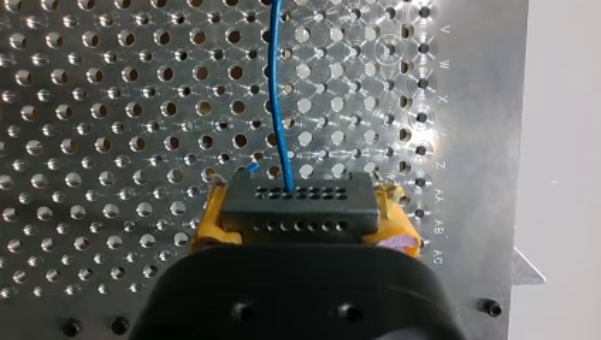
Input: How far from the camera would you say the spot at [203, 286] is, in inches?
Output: Maybe 3.2 in.
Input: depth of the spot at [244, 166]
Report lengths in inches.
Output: Somewhere near 10.7 in.
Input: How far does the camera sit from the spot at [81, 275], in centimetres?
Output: 28.3 cm.
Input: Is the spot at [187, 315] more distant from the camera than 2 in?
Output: Yes
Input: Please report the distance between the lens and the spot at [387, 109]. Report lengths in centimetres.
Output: Maybe 26.8 cm.
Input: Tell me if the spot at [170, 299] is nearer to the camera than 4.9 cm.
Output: No
